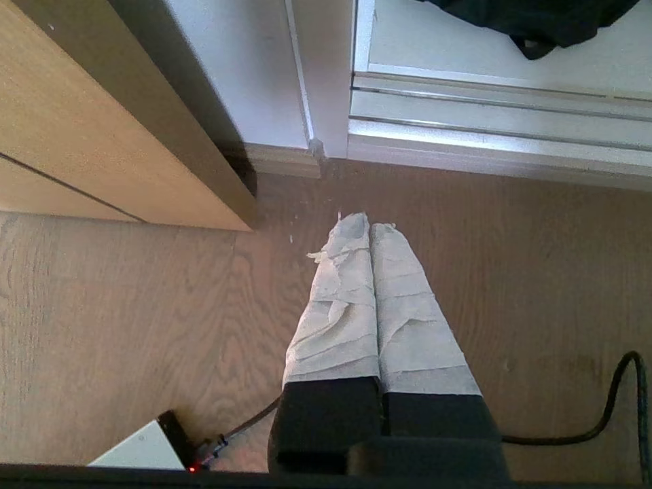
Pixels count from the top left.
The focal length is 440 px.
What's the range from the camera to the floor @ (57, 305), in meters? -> Roughly 0.648 m
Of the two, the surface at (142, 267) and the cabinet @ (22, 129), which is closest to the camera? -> The cabinet @ (22, 129)
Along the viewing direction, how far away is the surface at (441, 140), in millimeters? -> Roughly 606 mm
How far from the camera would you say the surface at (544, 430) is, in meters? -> Roughly 0.601 m
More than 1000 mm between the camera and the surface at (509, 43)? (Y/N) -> N
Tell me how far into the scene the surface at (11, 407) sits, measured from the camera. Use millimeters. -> Roughly 630 mm
